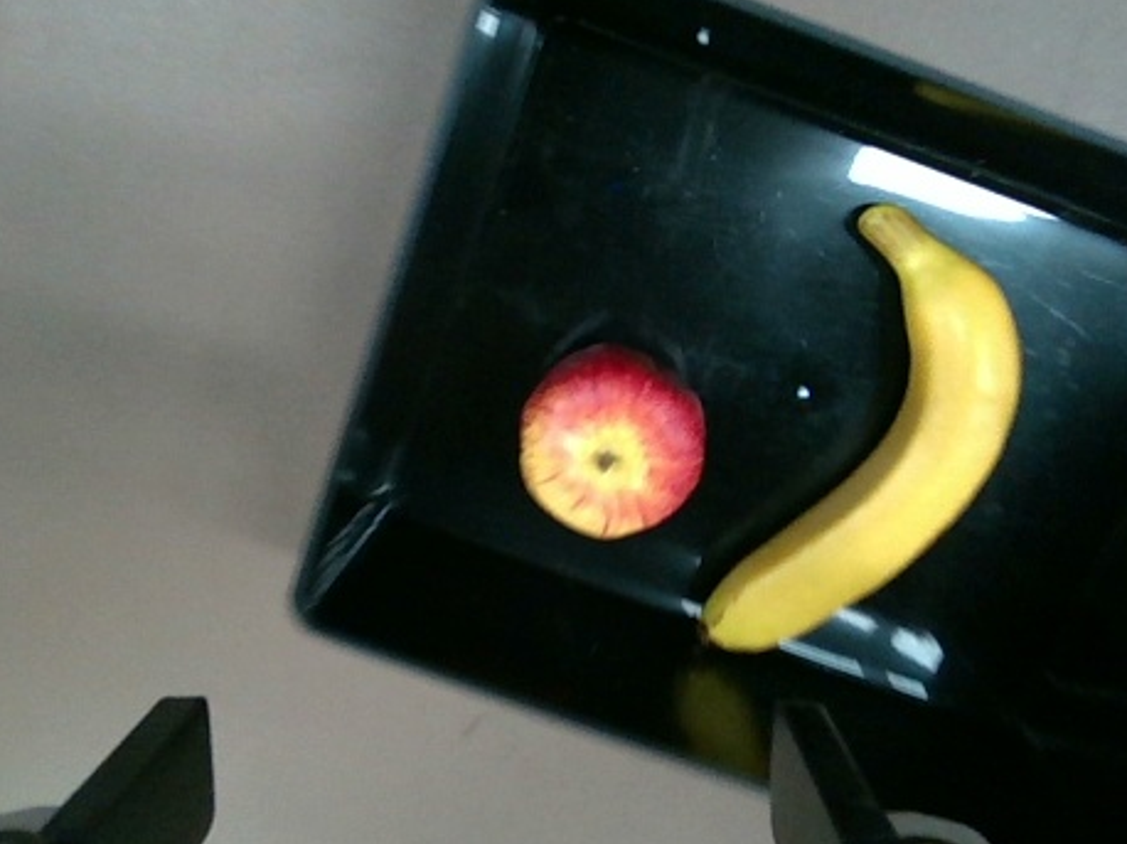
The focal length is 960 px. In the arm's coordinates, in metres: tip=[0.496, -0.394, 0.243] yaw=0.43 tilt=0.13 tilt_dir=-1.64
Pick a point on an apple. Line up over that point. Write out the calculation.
Apple: at (611, 424)
Going straight down, the gripper lands at: (555, 463)
Offset right in the image ~ 0.021 m
Offset up in the image ~ 0.014 m
Image right, in the arm's axes = (cos(yaw), sin(yaw)) = (cos(0.43), sin(0.43)) = (0.909, 0.417)
Image up, in the arm's axes = (-sin(yaw), cos(yaw)) = (-0.417, 0.909)
Move = offset right * image right + offset up * image up = 0.021 * (0.909, 0.417) + 0.014 * (-0.417, 0.909) = (0.013, 0.021) m
Target = tip + move = (0.496, -0.394) + (0.013, 0.021) = (0.509, -0.373) m
Distance to move = sqrt(0.013**2 + 0.021**2) = 0.025 m
Lined up already (within 0.02 m)? 0.025 >= 0.02, so no
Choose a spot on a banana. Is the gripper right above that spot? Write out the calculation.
Banana: at (941, 449)
Going straight down, the gripper lands at: (555, 463)
Offset right in the image ~ 0.143 m
Offset up in the image ~ -0.002 m
Image right, in the arm's axes = (cos(yaw), sin(yaw)) = (cos(0.43), sin(0.43)) = (0.909, 0.417)
Image up, in the arm's axes = (-sin(yaw), cos(yaw)) = (-0.417, 0.909)
Move = offset right * image right + offset up * image up = 0.143 * (0.909, 0.417) + (-0.002) * (-0.417, 0.909) = (0.131, 0.058) m
Target = tip + move = (0.496, -0.394) + (0.131, 0.058) = (0.627, -0.336) m
Distance to move = sqrt(0.131**2 + 0.058**2) = 0.143 m
Lined up (within 0.02 m)? 0.143 >= 0.02, so no
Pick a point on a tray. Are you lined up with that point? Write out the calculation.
Tray: at (660, 153)
Going straight down, the gripper lands at: (555, 463)
Offset right in the image ~ 0.040 m
Offset up in the image ~ 0.108 m
Image right, in the arm's axes = (cos(yaw), sin(yaw)) = (cos(0.43), sin(0.43)) = (0.909, 0.417)
Image up, in the arm's axes = (-sin(yaw), cos(yaw)) = (-0.417, 0.909)
Move = offset right * image right + offset up * image up = 0.040 * (0.909, 0.417) + 0.108 * (-0.417, 0.909) = (-0.009, 0.115) m
Target = tip + move = (0.496, -0.394) + (-0.009, 0.115) = (0.487, -0.279) m
Distance to move = sqrt((-0.009)**2 + 0.115**2) = 0.115 m
Lined up (within 0.02 m)? 0.115 >= 0.02, so no
